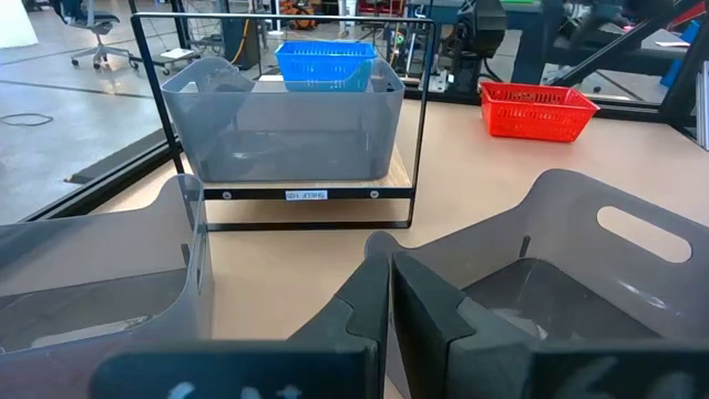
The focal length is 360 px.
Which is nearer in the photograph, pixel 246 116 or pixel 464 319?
pixel 464 319

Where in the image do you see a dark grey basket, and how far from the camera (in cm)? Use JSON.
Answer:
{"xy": [283, 122], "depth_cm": 28.6}

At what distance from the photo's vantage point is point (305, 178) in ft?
1.040

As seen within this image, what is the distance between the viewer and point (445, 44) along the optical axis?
667mm

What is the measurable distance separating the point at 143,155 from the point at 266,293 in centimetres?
26.8

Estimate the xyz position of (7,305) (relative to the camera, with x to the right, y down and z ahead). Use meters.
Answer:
(-0.256, 0.075, 0.260)

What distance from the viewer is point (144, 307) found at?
26.5cm

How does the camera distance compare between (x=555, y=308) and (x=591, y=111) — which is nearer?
(x=555, y=308)

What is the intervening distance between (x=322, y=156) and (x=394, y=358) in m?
0.168

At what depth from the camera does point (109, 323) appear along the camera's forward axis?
0.828 feet

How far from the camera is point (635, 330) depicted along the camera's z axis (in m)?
0.250

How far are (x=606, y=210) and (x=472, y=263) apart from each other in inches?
7.96

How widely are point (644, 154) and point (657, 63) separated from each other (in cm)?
55.7

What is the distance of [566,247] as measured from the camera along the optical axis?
0.304m

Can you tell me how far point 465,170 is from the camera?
447 mm

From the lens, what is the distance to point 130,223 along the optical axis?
0.919 feet

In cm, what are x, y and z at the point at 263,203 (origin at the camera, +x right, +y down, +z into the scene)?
(-9.8, 0.1, 37.2)

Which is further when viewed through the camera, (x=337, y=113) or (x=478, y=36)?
(x=478, y=36)
